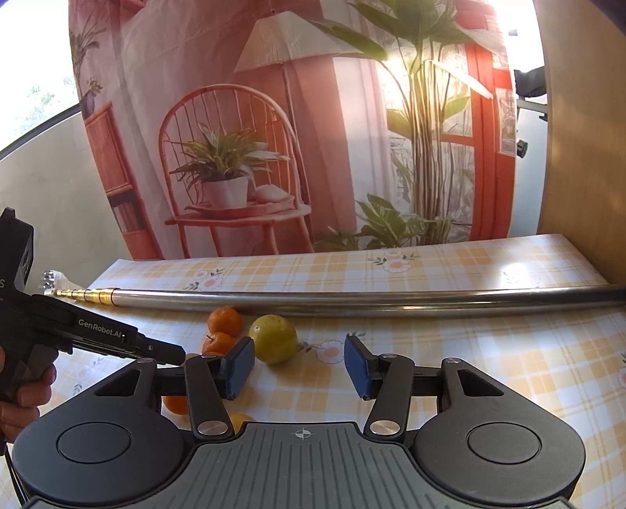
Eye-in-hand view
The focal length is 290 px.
Looking at this photo, is the printed backdrop @ (274,157) farther from the camera than the yellow-green fruit @ (274,339)? Write 1 for yes and 0 for no.
1

Say the depth of pixel (487,198).
The image puts pixel (487,198) at a depth of 21.3 inches.

Kindly provide the distance between the yellow-green fruit @ (274,339) and the printed backdrop @ (274,157).
distance from the yellow-green fruit @ (274,339) to the printed backdrop @ (274,157) is roughly 20.5 inches

I want to know how far pixel (49,320) is from the camera.
The z-distance from the camera to pixel (49,320) is 5.3 inches.

Could you estimate how far pixel (348,445) is from the camera?
The distance between the lens and pixel (348,445) is 2.1 inches.

Please report the distance between the lens and pixel (116,85).
Relative to the camera, pixel (116,85) sits at a depth of 24.3 inches.

